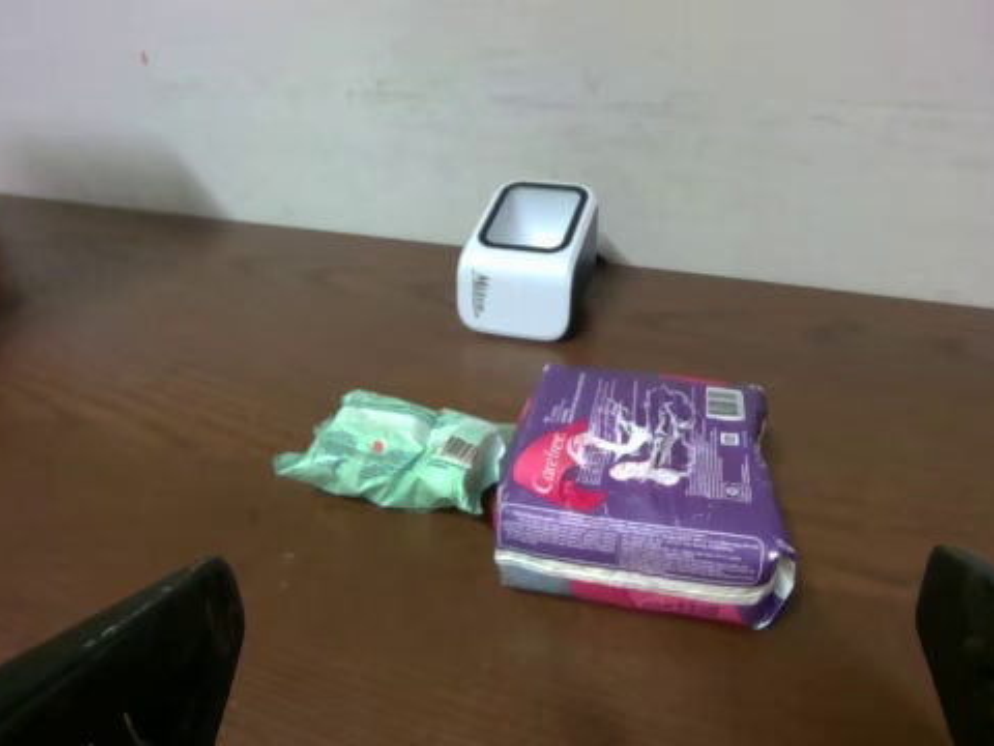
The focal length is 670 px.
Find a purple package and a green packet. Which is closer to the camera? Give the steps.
Purple package: pixel (638, 506), depth: about 27.4 cm
Green packet: pixel (398, 454), depth: about 33.9 cm
Compare the depths: 27.4 < 33.9
Answer: purple package
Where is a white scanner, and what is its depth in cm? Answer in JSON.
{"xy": [527, 257], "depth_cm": 47.7}
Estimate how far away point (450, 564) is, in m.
0.32
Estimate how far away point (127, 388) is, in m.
0.45
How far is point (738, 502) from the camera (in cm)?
27.5
